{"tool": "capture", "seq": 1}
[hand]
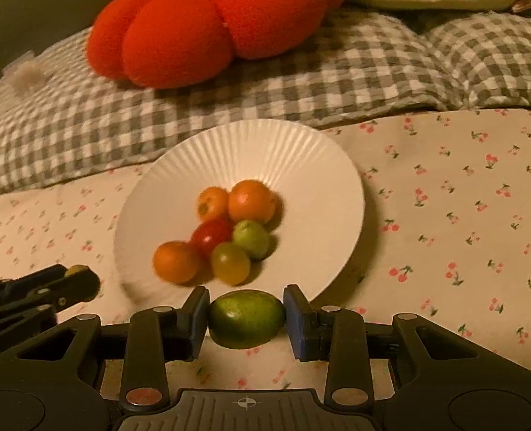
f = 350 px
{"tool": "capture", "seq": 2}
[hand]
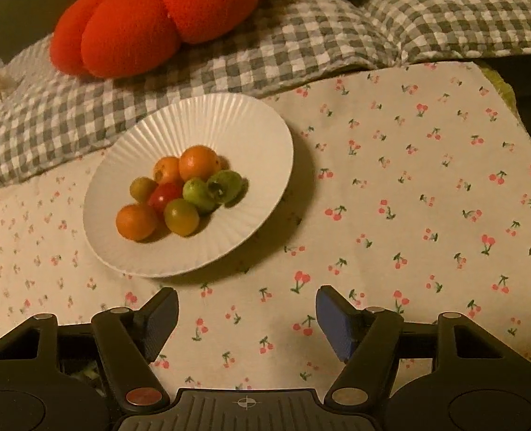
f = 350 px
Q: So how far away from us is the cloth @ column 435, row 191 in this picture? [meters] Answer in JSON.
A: {"result_m": 0.279}
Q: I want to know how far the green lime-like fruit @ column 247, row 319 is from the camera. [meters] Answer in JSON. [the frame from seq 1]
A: {"result_m": 0.116}
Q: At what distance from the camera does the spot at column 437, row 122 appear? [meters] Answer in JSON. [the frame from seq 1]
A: {"result_m": 0.316}
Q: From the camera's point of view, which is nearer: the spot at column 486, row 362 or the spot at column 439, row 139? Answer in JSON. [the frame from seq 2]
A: {"result": "spot at column 486, row 362"}
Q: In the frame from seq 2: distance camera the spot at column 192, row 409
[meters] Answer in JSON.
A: {"result_m": 0.054}
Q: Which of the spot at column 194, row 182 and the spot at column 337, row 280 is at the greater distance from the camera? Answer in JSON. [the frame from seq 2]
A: {"result": "spot at column 194, row 182"}
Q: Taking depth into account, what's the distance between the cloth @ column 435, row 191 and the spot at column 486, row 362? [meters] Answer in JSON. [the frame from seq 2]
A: {"result_m": 0.245}
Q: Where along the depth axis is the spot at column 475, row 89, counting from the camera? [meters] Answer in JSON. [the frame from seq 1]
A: {"result_m": 0.325}
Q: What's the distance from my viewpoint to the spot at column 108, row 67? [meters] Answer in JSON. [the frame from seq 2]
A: {"result_m": 0.370}
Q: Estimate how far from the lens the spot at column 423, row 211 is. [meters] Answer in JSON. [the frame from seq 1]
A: {"result_m": 0.283}
